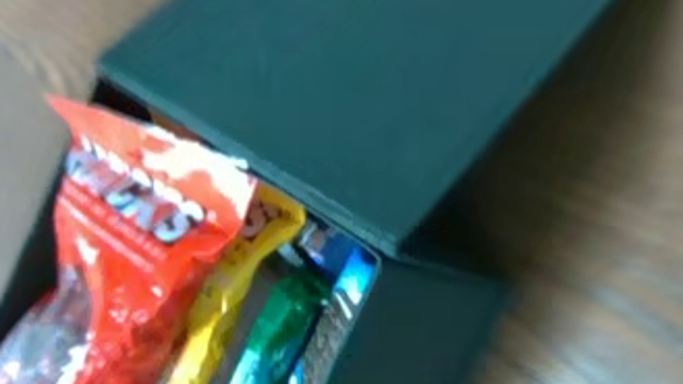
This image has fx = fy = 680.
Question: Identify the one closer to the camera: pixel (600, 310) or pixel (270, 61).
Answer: Pixel (600, 310) is closer.

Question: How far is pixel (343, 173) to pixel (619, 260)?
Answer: That's roughly 4.0 in.

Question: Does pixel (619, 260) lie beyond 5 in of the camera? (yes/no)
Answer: yes

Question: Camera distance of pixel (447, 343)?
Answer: 9.2 in from the camera.

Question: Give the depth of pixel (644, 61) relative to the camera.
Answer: It's about 9.3 in away.

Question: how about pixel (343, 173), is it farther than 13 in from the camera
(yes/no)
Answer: no

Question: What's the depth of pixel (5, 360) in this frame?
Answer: 12.4 in from the camera.

